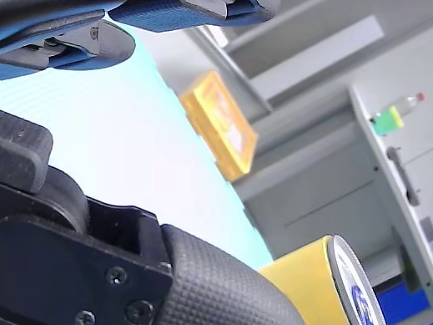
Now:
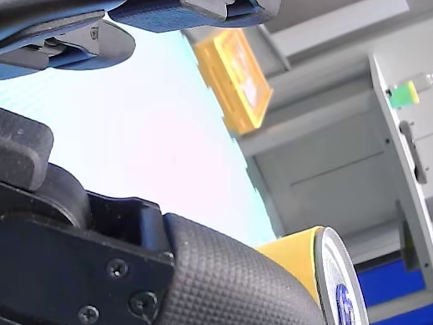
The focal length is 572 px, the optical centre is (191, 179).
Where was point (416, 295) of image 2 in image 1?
[422, 314]
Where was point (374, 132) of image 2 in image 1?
[362, 162]
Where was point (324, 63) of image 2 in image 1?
[305, 101]
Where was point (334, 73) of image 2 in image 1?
[316, 109]
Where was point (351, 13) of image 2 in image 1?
[326, 47]
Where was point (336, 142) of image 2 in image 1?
[326, 177]
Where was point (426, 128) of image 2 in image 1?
[414, 150]
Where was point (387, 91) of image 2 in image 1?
[371, 120]
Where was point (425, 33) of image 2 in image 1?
[402, 56]
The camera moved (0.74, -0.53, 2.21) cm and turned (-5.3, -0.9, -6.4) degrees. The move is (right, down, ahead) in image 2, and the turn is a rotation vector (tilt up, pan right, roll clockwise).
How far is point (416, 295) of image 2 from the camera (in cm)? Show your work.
In image 1: (422, 314)
Lens distortion: too large to triangulate
Depth ≈ 179.1 cm
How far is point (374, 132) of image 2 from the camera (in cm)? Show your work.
In image 1: (362, 162)
Lens distortion: too large to triangulate
Depth ≈ 244.5 cm
